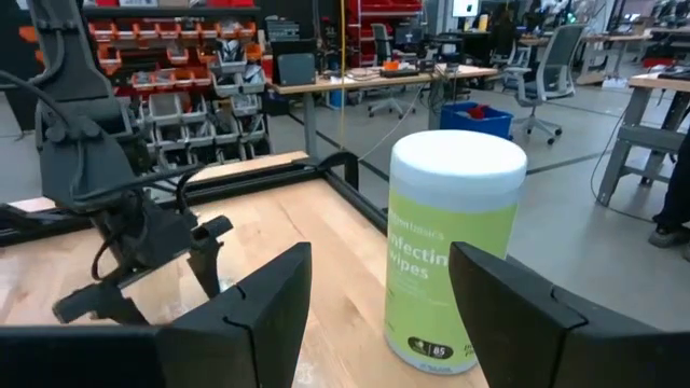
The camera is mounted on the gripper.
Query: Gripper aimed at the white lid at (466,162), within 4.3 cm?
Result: No
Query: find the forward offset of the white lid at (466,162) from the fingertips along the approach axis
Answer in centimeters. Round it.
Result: Still 15 cm.
